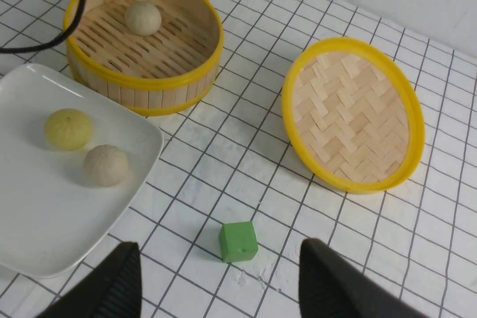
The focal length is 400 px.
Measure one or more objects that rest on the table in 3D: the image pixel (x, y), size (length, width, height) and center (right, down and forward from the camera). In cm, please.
green cube: [238, 241], [3.6, 3.6, 3.7], [-0.3, 9.8, 45.8] cm
round woven bamboo lid: [356, 120], [22.1, 20.0, 7.3], [15.7, -5.8, 58.4] cm

